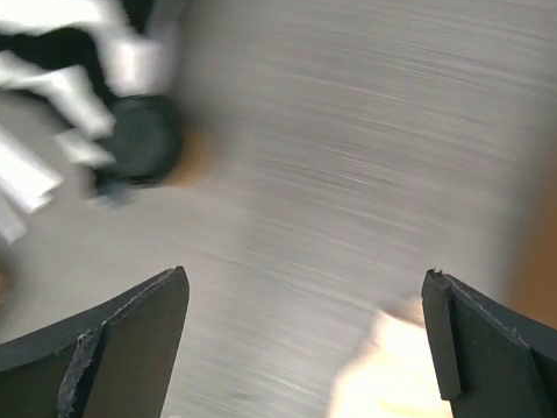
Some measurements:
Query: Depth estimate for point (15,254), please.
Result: 57.9 cm.
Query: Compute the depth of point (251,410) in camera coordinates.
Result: 48.6 cm.
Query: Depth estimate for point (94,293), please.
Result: 54.5 cm.
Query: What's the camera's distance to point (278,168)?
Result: 50.2 cm.
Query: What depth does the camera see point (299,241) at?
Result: 48.9 cm.
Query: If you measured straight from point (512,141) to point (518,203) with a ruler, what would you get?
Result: 6.2 cm.
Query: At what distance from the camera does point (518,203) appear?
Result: 43.4 cm.
